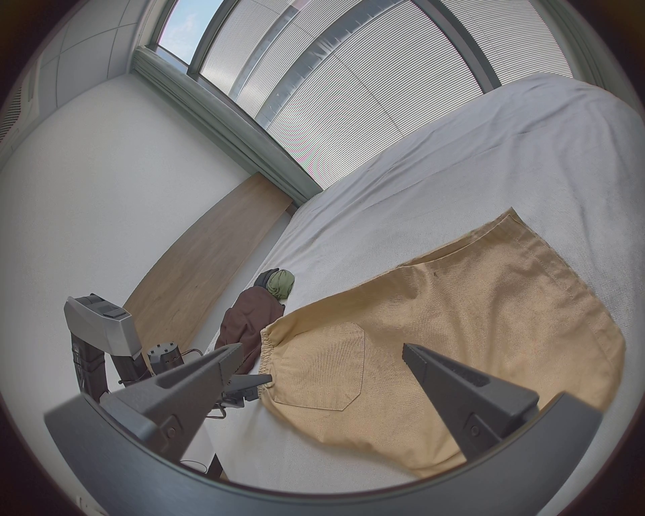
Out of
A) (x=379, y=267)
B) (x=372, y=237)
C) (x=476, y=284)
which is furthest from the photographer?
(x=372, y=237)

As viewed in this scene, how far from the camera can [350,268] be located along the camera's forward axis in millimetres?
381

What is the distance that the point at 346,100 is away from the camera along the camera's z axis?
0.844 meters

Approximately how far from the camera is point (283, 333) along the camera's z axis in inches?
11.93

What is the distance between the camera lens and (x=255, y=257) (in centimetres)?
111.3

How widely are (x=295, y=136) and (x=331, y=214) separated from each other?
33.82 inches

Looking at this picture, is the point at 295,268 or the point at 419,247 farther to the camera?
the point at 295,268

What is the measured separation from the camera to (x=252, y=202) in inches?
46.95

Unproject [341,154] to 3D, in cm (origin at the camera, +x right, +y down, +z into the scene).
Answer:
(14.1, -73.5, 112.5)

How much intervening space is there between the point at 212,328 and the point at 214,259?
0.390 meters

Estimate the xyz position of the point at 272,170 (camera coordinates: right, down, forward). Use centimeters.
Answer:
(-38.2, -68.3, 124.5)

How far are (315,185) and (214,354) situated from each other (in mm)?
1379

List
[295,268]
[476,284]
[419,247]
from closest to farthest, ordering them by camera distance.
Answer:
[476,284] < [419,247] < [295,268]

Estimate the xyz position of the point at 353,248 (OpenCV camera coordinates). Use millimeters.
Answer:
(77, -23, 421)

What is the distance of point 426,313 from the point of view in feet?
0.577

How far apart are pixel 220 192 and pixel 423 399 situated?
1.428 m

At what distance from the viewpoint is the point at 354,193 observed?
702 millimetres

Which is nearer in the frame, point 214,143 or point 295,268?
point 295,268

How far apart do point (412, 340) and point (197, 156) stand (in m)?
1.616

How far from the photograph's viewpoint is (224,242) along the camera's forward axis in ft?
3.225

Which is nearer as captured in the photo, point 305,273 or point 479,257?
point 479,257

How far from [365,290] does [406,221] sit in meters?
0.194

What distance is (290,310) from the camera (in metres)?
0.456
